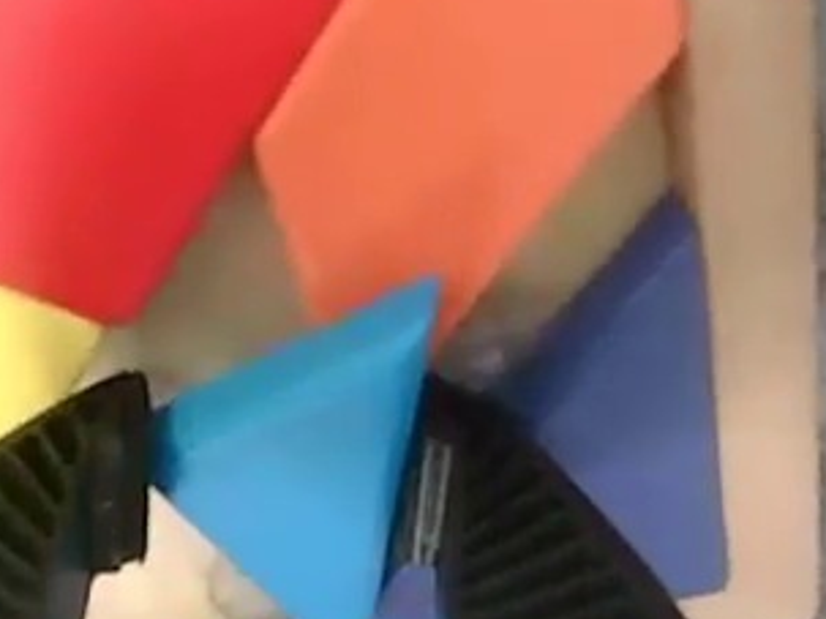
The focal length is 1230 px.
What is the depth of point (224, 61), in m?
0.101
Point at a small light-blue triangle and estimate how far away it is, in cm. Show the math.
Location: (282, 454)
Opposite edges: (161, 425), (401, 475)
Span in the image = sqrt((401 - 161)**2 + (475 - 425)**2) = 245 px
Real span ~ 2.3 cm
Distance from the camera = focal length * real span / span in the image = 1230 * 2.3 / 245 = 11.5 cm
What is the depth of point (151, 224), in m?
0.110
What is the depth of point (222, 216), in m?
0.117
